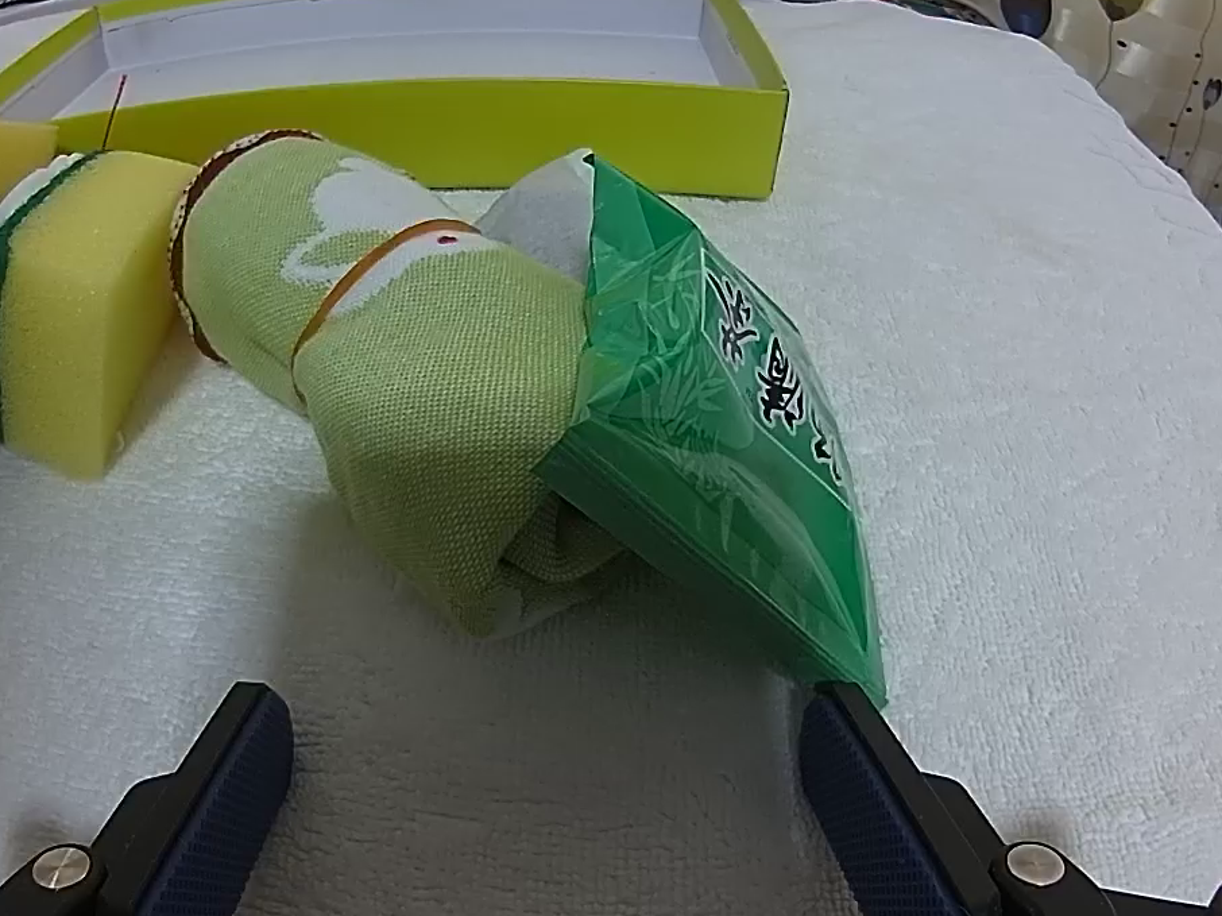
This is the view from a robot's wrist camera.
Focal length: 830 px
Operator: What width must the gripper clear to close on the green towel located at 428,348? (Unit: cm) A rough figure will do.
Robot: 4 cm
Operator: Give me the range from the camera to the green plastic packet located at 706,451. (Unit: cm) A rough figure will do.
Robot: 10 cm
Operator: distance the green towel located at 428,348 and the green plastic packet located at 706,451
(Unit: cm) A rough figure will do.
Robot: 4 cm
